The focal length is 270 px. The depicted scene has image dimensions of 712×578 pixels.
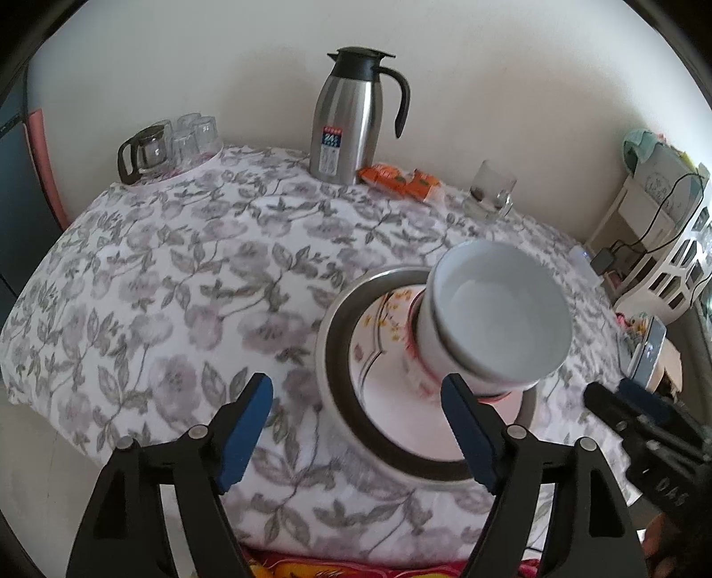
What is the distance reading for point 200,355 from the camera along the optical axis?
0.257 meters

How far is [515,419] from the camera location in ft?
0.675

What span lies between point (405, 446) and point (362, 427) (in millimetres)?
36

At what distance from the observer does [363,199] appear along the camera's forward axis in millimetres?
466

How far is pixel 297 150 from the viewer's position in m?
0.563

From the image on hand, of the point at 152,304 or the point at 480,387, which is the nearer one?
the point at 480,387

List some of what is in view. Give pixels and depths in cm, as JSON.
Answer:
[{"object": "steel thermos jug", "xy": [347, 125], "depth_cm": 39.6}, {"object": "table", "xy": [187, 276], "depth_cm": 31.0}, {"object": "flowered plate", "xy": [378, 329], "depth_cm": 26.5}]

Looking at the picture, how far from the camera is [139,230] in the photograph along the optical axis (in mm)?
344

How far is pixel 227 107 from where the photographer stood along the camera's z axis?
49.1cm

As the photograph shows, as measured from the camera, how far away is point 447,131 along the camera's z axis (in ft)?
1.652

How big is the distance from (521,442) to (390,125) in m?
0.640

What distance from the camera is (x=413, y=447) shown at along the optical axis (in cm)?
18.5

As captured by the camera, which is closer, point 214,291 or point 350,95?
point 214,291

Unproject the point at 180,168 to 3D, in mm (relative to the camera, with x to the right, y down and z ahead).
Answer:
(-375, -295, 442)

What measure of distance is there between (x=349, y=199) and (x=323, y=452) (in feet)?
1.308

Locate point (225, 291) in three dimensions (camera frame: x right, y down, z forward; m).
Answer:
(-0.159, -0.018, 0.308)

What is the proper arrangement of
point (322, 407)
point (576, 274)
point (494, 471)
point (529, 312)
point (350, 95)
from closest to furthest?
point (494, 471) → point (529, 312) → point (322, 407) → point (350, 95) → point (576, 274)

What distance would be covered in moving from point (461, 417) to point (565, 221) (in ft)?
2.688
